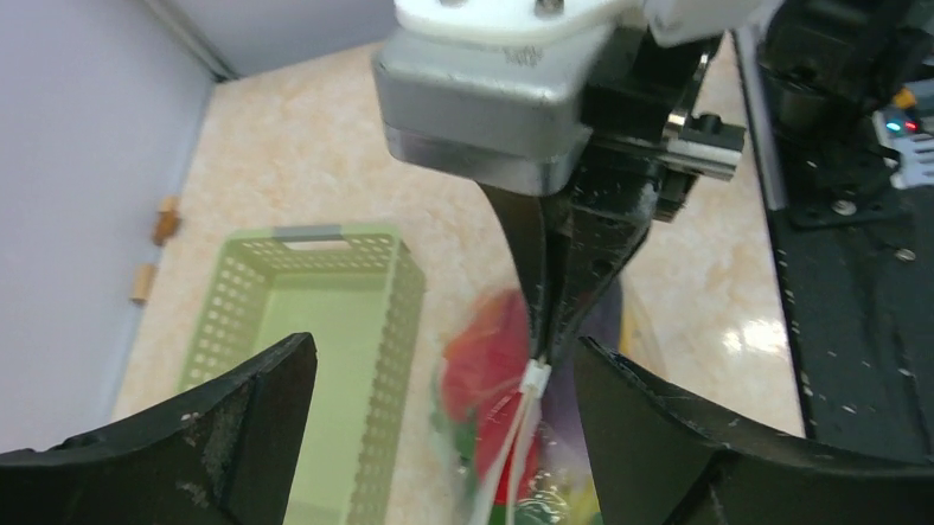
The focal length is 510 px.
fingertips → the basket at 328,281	0.430 m
